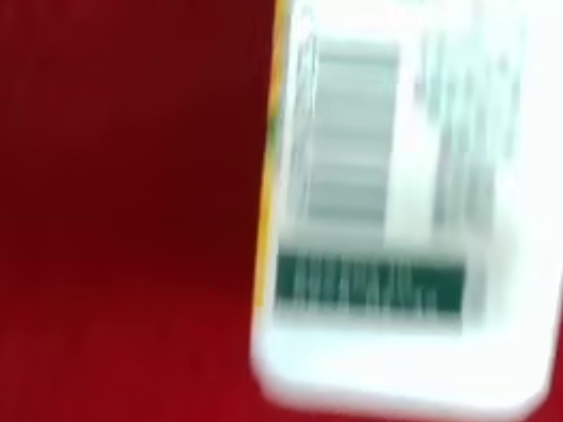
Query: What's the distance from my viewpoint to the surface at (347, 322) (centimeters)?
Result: 16.8 centimeters, roughly.
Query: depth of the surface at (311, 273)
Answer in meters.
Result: The camera is 0.167 meters from the surface at (311, 273).
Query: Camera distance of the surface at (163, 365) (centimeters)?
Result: Roughly 22.9 centimeters.
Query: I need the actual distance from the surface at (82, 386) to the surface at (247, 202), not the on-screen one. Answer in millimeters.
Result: ~44 millimeters
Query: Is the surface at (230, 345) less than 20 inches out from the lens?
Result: yes
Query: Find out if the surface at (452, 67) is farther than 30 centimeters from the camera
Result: no
